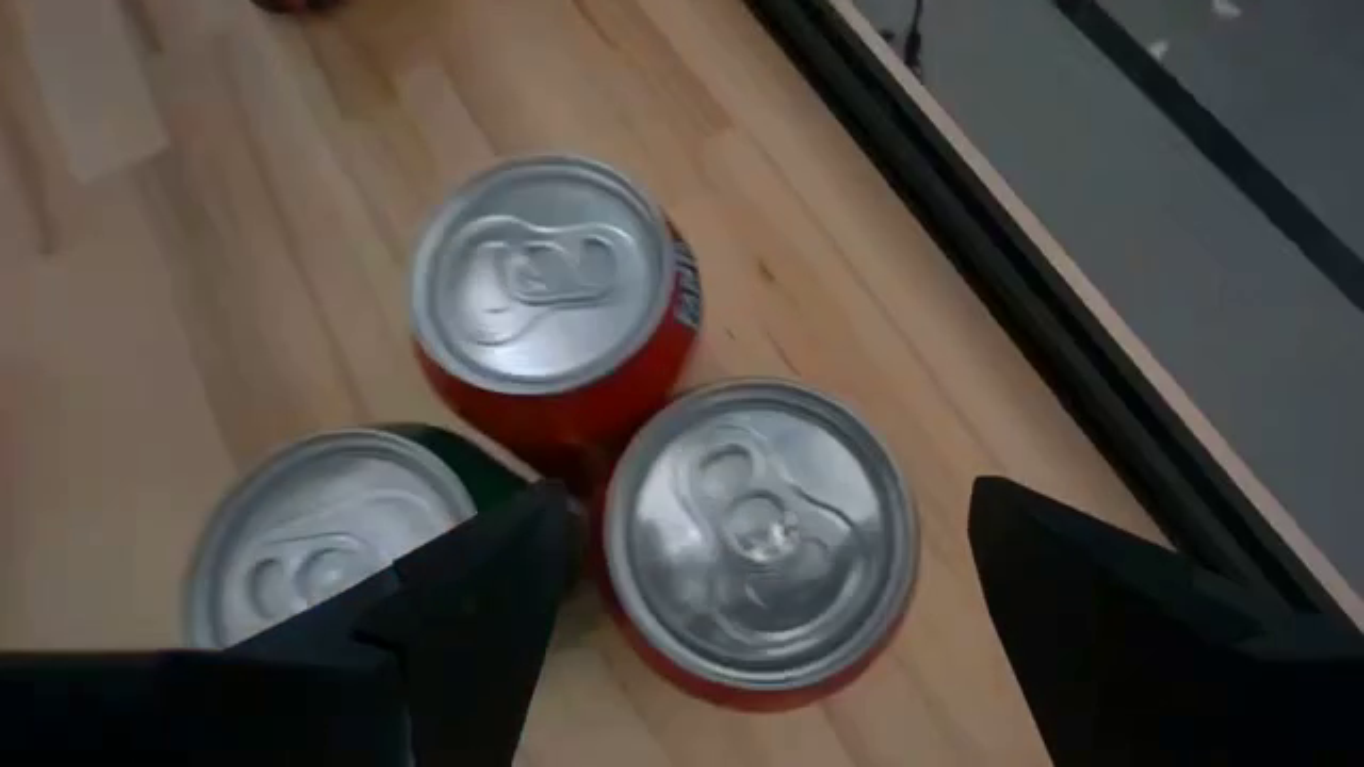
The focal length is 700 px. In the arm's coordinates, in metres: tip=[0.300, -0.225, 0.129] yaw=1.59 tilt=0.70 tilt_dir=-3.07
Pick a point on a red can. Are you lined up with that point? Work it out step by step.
Red can: pixel (751, 533)
Where the gripper would land if lowered vertically: (752, 524)
Error right in the image ≈ 0.000 m
Error up in the image ≈ -0.002 m
Image right, in the arm's axes = (cos(yaw), sin(yaw)) = (cos(1.59), sin(1.59)) = (-0.019, 1.000)
Image up, in the arm's axes = (-sin(yaw), cos(yaw)) = (-1.000, -0.019)
Move = error right × image right + error up × image up = 0.000 × (-0.019, 1.000) + (-0.002) × (-1.000, -0.019) = (0.002, 0.000) m
New position = tip + move = (0.300, -0.225) + (0.002, 0.000) = (0.302, -0.225) m
Distance to move = √(0.002² + 0.000²) = 0.002 m
Lined up (within 0.02 m)? 0.002 < 0.02, so yes
